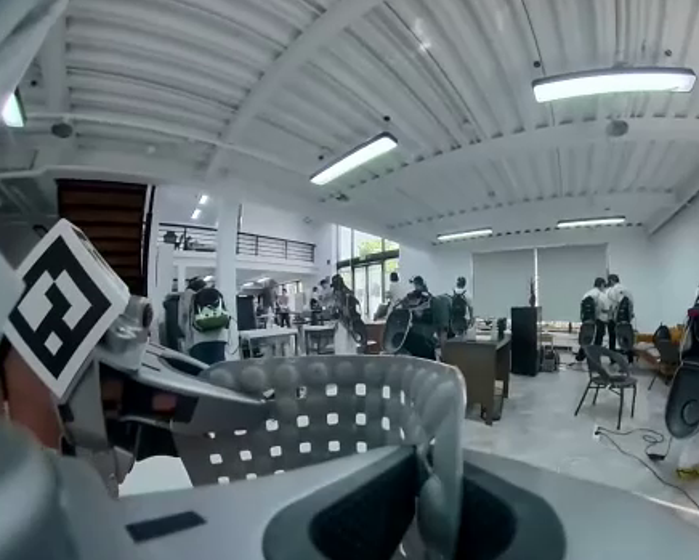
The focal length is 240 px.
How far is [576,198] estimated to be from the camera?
9.464 feet

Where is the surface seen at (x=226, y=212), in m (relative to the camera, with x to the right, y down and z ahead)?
(-1.681, -0.931, 3.355)

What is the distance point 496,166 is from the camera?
9.005 ft

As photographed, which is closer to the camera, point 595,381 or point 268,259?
point 595,381

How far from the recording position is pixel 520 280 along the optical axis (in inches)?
152.22

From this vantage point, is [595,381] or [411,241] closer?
[595,381]

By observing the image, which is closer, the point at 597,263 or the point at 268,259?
the point at 597,263

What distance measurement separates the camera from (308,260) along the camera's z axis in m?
5.714

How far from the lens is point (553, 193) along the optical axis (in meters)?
2.981

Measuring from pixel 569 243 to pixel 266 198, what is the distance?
5.203 m

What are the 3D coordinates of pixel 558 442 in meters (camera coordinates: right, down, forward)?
(1.507, 1.189, 1.092)

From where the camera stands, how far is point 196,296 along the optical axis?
229.3 cm

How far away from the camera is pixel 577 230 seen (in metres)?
3.237

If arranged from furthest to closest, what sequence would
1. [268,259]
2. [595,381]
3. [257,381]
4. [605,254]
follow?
[268,259], [605,254], [595,381], [257,381]

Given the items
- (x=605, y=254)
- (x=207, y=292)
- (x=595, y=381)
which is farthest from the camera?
(x=605, y=254)

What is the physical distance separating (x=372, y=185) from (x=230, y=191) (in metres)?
1.933

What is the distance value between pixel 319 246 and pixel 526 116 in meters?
4.501

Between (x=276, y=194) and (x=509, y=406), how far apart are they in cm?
417.3

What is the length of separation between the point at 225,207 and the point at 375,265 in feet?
9.120

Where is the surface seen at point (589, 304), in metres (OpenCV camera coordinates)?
(3.731, 0.222, 2.629)

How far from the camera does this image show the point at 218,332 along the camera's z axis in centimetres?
233.1

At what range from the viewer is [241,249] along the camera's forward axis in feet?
20.910

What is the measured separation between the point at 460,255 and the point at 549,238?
69.98 inches
